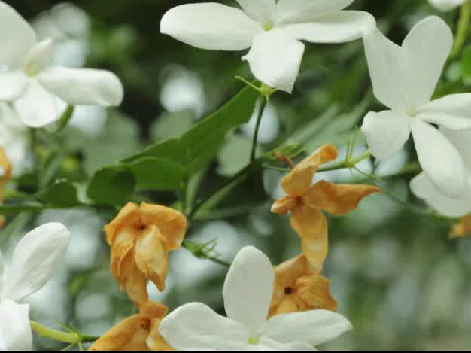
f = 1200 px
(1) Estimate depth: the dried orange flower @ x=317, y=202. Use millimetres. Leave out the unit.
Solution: 216
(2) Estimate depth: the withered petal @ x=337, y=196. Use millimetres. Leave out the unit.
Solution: 215
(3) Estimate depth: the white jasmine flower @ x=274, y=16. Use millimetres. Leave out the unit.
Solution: 217
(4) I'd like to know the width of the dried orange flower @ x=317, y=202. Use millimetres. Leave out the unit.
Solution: 21
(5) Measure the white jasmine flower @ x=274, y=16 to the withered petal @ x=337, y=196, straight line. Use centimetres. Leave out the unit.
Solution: 3.5
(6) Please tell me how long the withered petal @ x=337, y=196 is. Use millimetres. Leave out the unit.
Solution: 14
